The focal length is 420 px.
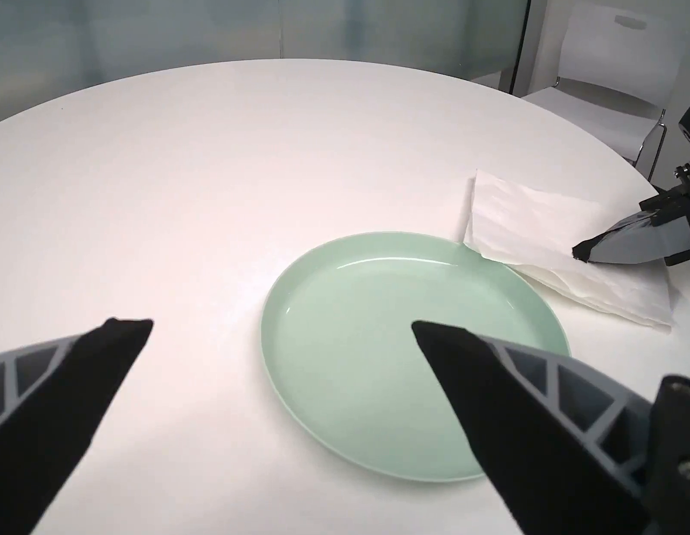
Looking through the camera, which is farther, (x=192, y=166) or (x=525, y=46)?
(x=525, y=46)

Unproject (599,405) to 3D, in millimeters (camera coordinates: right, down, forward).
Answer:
(46, 25, 75)

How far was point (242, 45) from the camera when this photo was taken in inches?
36.30

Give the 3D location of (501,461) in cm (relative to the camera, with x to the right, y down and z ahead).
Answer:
(3.1, 3.8, 8.4)

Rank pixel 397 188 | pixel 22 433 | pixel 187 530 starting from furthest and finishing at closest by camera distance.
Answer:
pixel 397 188, pixel 187 530, pixel 22 433

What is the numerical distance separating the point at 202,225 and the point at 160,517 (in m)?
0.242

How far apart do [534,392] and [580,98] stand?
2.117 meters

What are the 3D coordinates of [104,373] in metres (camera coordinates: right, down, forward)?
(-0.053, 0.025, 0.088)

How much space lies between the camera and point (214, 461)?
21.5 centimetres

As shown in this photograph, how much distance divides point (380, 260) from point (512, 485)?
0.249 m

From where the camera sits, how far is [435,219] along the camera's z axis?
1.292ft

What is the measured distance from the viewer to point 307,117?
569 mm

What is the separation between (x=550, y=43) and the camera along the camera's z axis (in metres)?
1.893

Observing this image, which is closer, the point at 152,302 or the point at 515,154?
the point at 152,302

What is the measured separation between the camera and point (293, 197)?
0.411 metres

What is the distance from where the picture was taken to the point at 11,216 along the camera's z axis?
14.24 inches

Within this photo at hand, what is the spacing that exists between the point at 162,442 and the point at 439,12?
1.570 metres

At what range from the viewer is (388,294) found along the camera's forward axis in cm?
30.4

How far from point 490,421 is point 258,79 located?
738 millimetres

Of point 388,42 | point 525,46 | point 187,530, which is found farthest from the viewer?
point 525,46

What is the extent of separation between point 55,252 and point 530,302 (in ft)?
1.249

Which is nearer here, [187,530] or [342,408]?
[187,530]

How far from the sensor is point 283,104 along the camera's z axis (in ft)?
2.001
